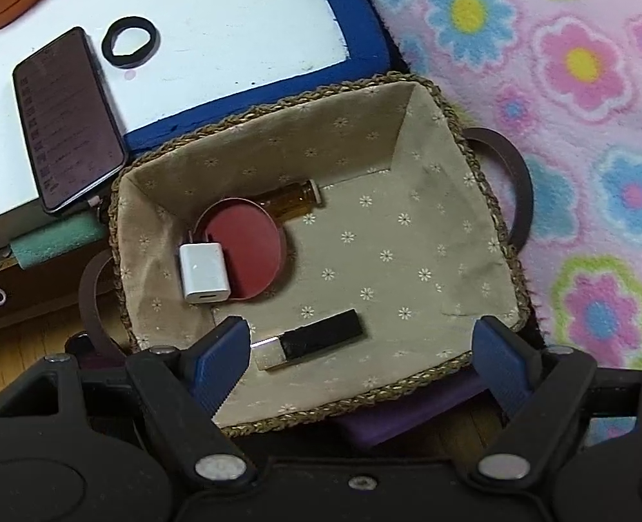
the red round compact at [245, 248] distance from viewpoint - 36 cm.
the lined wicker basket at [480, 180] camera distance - 29 cm.
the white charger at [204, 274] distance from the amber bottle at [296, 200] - 9 cm.
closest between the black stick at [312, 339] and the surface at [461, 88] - The surface at [461, 88].
